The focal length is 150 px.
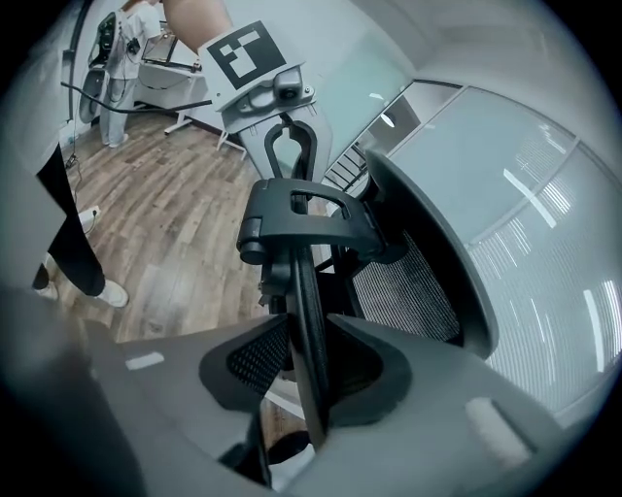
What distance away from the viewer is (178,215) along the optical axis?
0.97m

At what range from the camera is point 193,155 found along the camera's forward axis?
4.438ft

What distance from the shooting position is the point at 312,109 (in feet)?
0.41

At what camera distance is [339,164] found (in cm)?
283.1

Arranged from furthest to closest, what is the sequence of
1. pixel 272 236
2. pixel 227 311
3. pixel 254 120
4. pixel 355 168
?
1. pixel 355 168
2. pixel 227 311
3. pixel 254 120
4. pixel 272 236

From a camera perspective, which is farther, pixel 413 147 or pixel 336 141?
pixel 336 141

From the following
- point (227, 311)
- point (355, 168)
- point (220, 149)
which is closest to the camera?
point (227, 311)

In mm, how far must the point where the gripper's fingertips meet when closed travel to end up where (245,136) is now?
181

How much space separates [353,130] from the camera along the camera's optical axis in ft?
6.81

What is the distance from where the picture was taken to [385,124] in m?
2.00

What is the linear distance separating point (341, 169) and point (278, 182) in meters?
3.32

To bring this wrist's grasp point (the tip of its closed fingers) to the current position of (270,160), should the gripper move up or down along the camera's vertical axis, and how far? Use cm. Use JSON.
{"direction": "up", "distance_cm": 14.8}

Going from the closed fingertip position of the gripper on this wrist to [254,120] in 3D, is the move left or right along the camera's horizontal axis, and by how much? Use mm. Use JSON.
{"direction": "left", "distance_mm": 51}

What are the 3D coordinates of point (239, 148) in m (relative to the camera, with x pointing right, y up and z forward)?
(-1.161, 1.598, 2.006)

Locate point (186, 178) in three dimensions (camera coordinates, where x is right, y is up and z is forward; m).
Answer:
(-1.274, 0.694, 1.160)

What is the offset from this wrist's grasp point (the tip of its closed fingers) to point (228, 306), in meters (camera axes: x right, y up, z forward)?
(-0.570, -0.373, 0.812)

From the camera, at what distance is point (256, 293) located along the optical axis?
1090 millimetres

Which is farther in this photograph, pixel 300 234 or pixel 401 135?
pixel 401 135

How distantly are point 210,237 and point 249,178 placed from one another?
1097 mm

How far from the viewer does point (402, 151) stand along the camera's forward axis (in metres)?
1.34

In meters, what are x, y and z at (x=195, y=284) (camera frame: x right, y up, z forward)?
(-0.791, -0.269, 0.846)

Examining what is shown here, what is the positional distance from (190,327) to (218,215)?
953 millimetres

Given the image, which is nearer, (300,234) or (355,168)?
(300,234)

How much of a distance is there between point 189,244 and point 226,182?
2.962ft

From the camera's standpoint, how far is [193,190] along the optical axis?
116.6cm

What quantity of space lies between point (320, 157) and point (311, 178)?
25 millimetres

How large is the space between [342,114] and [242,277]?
267.2 centimetres
